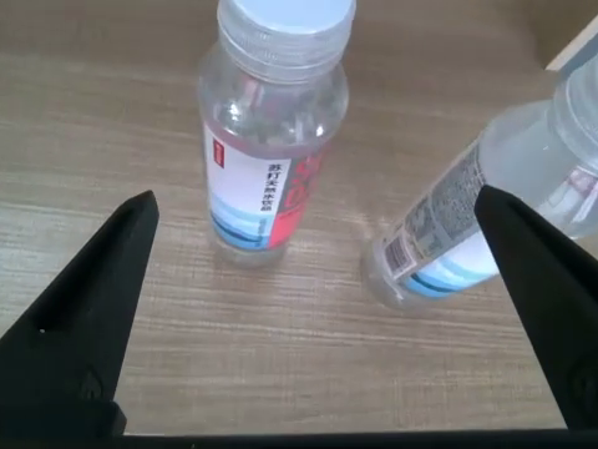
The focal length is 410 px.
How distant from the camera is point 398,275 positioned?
0.848 feet

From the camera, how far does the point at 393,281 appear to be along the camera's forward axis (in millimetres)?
267

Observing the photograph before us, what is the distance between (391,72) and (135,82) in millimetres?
234

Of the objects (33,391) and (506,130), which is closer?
(33,391)

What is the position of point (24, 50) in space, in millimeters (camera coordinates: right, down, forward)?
(-227, -144, 323)

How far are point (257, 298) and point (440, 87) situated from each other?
268 millimetres

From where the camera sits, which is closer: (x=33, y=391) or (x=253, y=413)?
(x=33, y=391)

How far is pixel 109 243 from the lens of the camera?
9.3 cm

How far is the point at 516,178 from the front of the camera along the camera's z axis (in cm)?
15.9

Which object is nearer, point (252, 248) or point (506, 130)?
point (506, 130)

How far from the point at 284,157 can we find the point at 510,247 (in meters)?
0.08

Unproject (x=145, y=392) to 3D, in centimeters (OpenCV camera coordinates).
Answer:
(-9.6, 10.4, 24.9)

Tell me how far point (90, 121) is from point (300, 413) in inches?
10.50

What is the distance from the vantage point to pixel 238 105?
14.0 cm

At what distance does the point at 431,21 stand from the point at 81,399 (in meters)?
0.47

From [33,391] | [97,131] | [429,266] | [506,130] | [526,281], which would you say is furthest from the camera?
[97,131]

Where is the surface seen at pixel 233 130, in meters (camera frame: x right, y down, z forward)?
(-0.024, -0.034, 0.146)

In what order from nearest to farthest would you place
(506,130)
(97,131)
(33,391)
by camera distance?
(33,391) → (506,130) → (97,131)

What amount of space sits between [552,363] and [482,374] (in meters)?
0.24

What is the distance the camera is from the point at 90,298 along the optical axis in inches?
3.14

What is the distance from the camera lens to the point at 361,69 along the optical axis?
1.269ft

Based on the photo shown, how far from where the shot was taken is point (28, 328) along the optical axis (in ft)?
0.23

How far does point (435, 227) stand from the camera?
0.21m
